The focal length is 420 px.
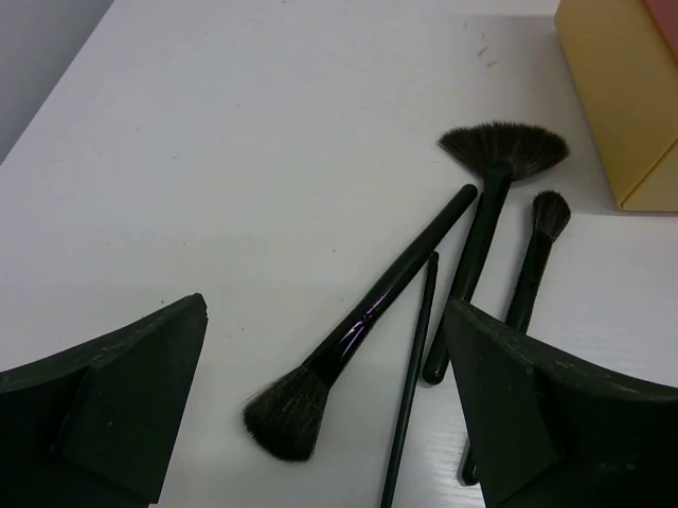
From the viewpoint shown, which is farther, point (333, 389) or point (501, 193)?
point (501, 193)

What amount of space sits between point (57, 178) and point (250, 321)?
0.188 meters

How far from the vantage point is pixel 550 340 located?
220 millimetres

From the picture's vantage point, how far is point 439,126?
1.006ft

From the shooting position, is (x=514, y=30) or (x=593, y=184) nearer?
(x=593, y=184)

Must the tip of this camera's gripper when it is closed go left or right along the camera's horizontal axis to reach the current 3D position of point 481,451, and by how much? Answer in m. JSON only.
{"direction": "right", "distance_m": 0.045}

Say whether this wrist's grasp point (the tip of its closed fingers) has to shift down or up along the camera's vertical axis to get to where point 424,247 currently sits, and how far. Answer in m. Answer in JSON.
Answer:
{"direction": "up", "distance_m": 0.023}

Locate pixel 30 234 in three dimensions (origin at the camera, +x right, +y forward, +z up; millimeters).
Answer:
(-204, 267, 13)

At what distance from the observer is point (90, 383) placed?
0.272 feet

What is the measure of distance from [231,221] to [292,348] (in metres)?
0.096

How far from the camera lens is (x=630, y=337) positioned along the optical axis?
21.9 centimetres

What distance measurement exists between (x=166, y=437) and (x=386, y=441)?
4.40 inches

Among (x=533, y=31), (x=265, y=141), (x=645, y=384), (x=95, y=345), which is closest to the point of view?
(x=645, y=384)

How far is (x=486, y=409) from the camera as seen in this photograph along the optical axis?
10.7 cm

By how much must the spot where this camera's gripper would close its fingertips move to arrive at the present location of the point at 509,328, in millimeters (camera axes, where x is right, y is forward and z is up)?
(51, -38, -1)

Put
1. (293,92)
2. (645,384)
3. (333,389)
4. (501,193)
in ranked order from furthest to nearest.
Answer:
(293,92), (501,193), (333,389), (645,384)

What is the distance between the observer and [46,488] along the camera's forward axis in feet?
0.237

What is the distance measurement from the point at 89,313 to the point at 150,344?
0.160 m

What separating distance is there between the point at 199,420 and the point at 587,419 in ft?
0.613

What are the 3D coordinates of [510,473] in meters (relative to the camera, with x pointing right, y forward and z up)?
(0.038, 0.093, -0.050)

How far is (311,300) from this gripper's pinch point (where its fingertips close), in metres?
0.088

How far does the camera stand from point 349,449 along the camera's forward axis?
0.642ft

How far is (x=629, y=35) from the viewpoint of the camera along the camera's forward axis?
248mm

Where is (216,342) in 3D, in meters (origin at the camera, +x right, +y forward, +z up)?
(-0.069, 0.225, -0.048)

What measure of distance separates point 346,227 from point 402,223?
0.035 metres

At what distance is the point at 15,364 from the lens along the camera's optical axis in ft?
0.729

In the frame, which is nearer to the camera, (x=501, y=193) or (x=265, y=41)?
(x=501, y=193)
